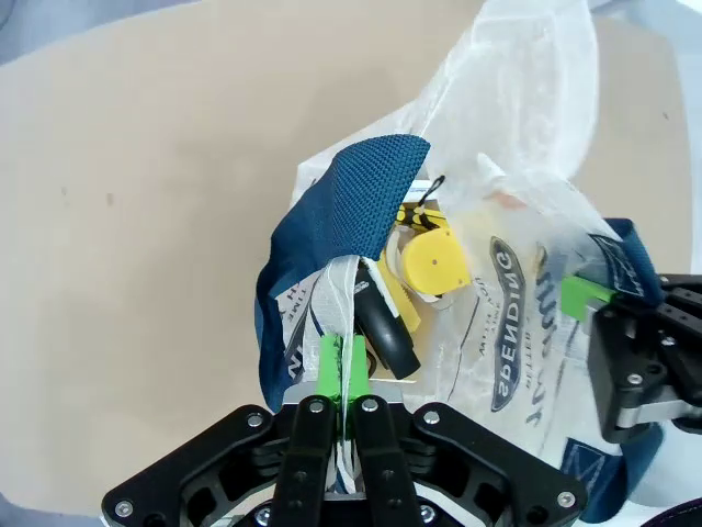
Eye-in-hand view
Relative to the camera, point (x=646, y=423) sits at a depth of 10.4 cm.
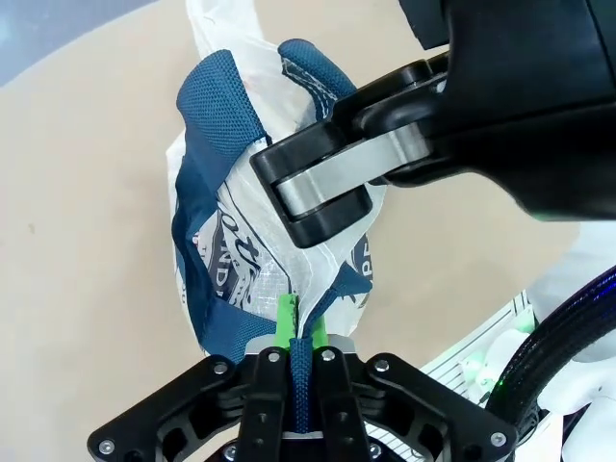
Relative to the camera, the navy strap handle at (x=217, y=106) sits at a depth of 11.9 cm.
